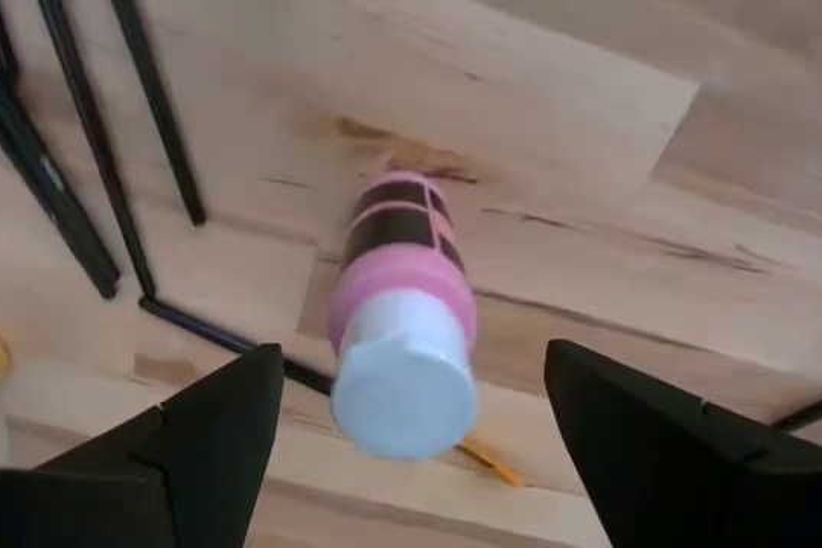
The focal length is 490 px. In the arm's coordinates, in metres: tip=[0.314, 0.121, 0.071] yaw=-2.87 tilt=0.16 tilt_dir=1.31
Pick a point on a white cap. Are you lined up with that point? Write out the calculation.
White cap: at (405, 373)
Where the gripper would land: (423, 356)
Offset right in the picture ~ -0.004 m
Offset up in the picture ~ 0.012 m, ignoring height (the point only appears below the landing spot because of the viewpoint)
Picture right, in the arm's axes = (cos(yaw), sin(yaw)) = (cos(-2.87), sin(-2.87)) = (-0.963, -0.268)
Picture up, in the arm's axes = (-sin(yaw), cos(yaw)) = (0.268, -0.963)
Move = offset right * picture right + offset up * picture up = -0.004 * (-0.963, -0.268) + 0.012 * (0.268, -0.963) = (0.007, -0.010) m
New position = tip + move = (0.314, 0.121) + (0.007, -0.010) = (0.321, 0.111) m
Length of the move = sqrt(0.007**2 + (-0.010)**2) = 0.012 m
Lined up (within 0.02 m)? 0.012 < 0.02, so yes
